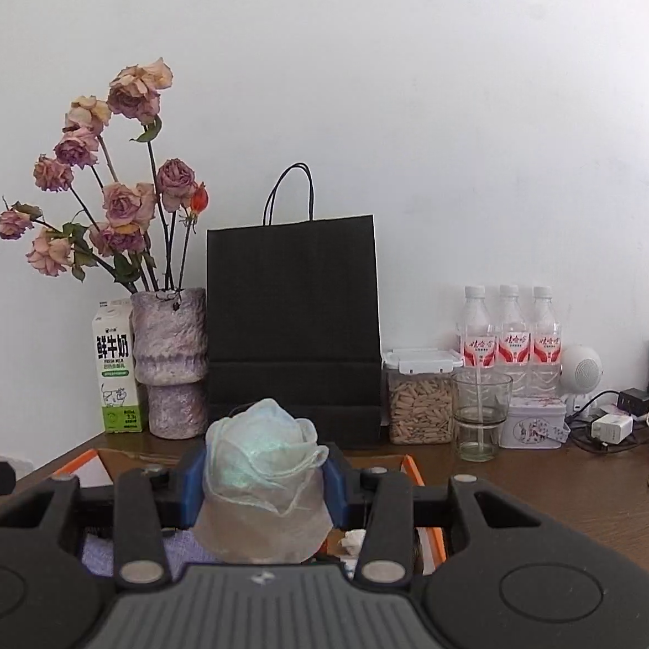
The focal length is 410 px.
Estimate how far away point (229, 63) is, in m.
0.64
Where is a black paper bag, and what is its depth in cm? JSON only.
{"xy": [292, 336], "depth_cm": 58.3}
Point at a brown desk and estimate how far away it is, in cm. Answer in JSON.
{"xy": [596, 513], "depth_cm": 29.9}
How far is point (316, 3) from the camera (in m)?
0.57
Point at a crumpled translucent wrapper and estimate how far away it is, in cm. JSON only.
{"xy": [264, 447], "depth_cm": 12.5}
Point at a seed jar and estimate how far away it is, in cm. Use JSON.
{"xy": [422, 403], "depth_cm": 54.9}
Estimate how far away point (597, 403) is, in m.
0.53
